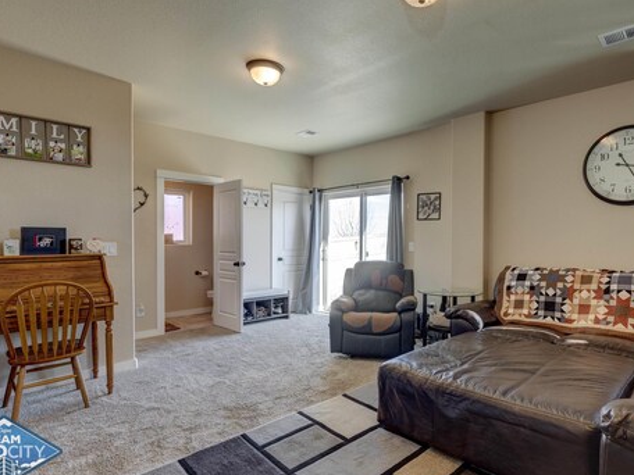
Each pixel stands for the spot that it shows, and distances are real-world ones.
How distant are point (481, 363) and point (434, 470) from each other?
670 millimetres

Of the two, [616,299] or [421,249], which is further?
[421,249]

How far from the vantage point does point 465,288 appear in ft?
12.8

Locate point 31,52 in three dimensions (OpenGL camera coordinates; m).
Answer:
(-2.15, 1.41, -3.19)

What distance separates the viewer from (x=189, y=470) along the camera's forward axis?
199 centimetres

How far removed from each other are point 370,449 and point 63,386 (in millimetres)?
2636

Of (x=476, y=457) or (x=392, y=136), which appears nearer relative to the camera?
(x=476, y=457)

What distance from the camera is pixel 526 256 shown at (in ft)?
11.7

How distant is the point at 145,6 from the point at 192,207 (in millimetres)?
4175

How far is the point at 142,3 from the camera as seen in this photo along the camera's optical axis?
2.42 m

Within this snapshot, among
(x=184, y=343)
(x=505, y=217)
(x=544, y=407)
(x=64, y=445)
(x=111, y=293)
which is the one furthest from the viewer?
(x=184, y=343)

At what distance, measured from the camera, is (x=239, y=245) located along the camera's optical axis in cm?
499

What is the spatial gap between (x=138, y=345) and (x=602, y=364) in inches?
177

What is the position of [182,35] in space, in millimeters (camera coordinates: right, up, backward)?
(-906, 1402, -2757)

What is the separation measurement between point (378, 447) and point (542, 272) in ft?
7.16

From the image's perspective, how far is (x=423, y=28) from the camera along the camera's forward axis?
2.43m

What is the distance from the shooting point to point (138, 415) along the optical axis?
267cm

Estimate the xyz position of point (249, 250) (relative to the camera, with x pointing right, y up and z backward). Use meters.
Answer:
(-0.97, -0.21, -5.70)

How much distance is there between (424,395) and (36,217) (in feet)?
10.7

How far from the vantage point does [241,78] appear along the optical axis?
343 centimetres

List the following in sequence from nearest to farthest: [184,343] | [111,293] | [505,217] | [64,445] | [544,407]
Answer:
1. [544,407]
2. [64,445]
3. [111,293]
4. [505,217]
5. [184,343]

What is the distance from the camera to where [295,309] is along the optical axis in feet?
20.0

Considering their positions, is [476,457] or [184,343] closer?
[476,457]
